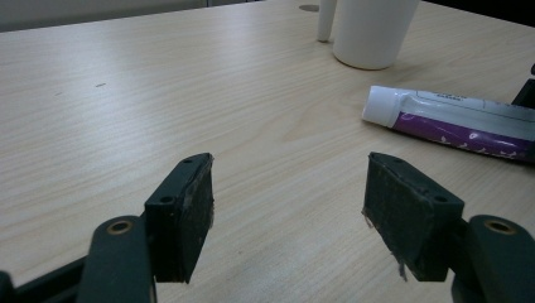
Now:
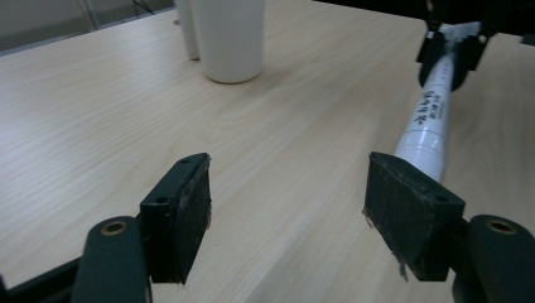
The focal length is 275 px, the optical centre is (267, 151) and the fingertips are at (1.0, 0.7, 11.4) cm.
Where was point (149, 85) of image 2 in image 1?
[274, 57]
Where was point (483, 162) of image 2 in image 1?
out of view
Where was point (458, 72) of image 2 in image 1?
out of view
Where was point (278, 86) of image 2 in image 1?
[412, 80]
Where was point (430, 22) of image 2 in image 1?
out of view
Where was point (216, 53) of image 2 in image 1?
[354, 38]
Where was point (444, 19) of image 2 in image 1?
out of view
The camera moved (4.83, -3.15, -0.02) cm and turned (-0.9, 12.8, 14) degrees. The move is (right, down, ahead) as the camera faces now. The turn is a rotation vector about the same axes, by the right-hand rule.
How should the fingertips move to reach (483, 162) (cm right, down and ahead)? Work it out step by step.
In image 1: out of view, so can't triangulate
Depth by eye ≈ 21.3 cm
Right of the camera ≈ 17.0 cm
Down from the camera ≈ 0.8 cm
From the fingertips = (right, down, depth) - fingertips = (17.0, 0.8, 21.3) - (1.0, 0.7, 11.4) = (16.0, 0.1, 9.9) cm
Is that point where the fingertips would close? no
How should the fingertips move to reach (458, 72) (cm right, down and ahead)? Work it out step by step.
In image 1: out of view, so can't triangulate
Depth by eye ≈ 20.9 cm
Right of the camera ≈ 14.7 cm
Down from the camera ≈ -6.1 cm
From the fingertips = (right, down, depth) - fingertips = (14.7, -6.1, 20.9) - (1.0, 0.7, 11.4) = (13.7, -6.8, 9.5) cm
Is that point where the fingertips would close? no
